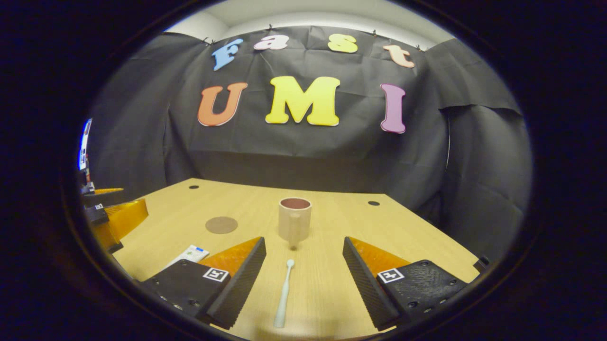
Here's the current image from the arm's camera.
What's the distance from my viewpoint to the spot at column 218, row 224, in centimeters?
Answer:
34.1 cm
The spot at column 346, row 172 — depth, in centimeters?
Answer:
66.5 cm
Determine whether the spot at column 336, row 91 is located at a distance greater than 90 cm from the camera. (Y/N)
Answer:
N
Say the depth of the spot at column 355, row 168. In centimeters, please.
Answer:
65.8 cm
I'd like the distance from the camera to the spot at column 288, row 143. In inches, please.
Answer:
25.8 in
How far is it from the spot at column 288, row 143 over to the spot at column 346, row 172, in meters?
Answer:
0.297 m
